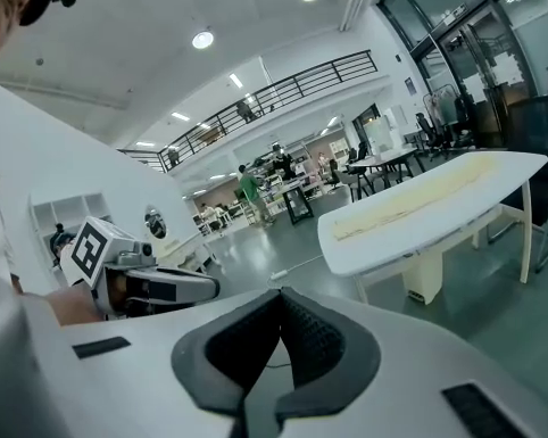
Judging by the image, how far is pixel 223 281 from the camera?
2601mm

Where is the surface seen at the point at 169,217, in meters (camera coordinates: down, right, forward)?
(0.007, -2.014, 3.084)

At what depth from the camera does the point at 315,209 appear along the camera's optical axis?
13.076ft

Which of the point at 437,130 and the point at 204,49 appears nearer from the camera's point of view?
the point at 437,130

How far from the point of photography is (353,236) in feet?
2.088

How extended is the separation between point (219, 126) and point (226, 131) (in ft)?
0.936

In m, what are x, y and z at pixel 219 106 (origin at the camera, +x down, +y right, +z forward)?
(-5.214, -2.594, 6.920)

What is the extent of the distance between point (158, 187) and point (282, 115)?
369.7 cm

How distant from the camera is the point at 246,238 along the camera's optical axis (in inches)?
172.10

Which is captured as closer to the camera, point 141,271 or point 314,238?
point 141,271

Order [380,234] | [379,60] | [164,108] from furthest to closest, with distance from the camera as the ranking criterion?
1. [164,108]
2. [379,60]
3. [380,234]

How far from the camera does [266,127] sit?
14.972 feet

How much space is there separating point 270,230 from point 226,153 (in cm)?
276.0

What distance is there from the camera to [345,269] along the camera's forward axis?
493mm

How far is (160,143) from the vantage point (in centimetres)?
777.2

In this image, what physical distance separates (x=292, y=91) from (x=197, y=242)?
4.930 m

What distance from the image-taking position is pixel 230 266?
3.041 m

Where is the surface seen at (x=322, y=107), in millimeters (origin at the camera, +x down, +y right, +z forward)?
(-3186, 1377, 4230)

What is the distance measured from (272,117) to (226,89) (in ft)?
12.063

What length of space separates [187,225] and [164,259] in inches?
53.15

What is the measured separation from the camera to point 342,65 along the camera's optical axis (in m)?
3.815

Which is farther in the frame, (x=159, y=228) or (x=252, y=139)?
(x=252, y=139)

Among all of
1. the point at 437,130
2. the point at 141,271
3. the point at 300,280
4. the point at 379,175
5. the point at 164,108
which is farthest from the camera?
the point at 164,108
